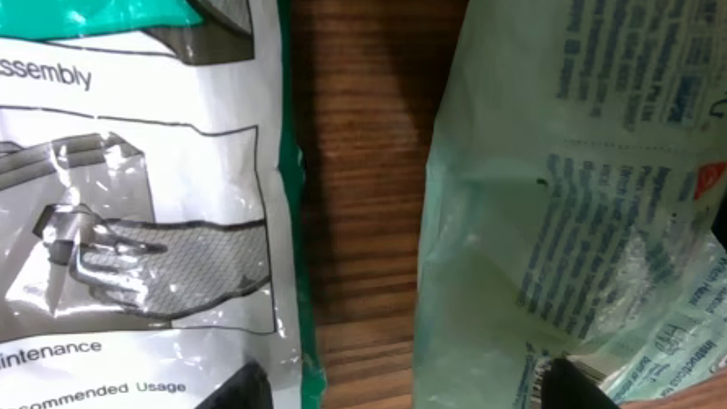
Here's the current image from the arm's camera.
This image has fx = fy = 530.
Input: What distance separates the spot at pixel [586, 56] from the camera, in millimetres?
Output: 62 mm.
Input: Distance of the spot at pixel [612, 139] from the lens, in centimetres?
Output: 6.6 cm.
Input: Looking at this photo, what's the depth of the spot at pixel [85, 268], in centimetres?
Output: 8.0 cm.
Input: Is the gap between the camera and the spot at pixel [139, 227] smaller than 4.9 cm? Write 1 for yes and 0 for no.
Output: 0
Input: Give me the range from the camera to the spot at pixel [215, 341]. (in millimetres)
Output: 93 mm.
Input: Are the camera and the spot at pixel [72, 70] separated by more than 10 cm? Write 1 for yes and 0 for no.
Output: 0
